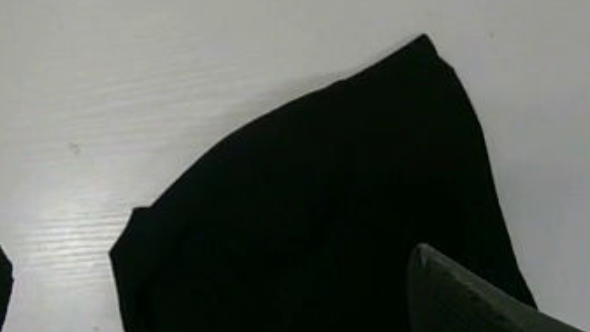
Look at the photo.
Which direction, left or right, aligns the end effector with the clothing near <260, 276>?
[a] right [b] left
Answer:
[a]
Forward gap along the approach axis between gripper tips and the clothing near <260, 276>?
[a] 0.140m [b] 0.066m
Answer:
[a]
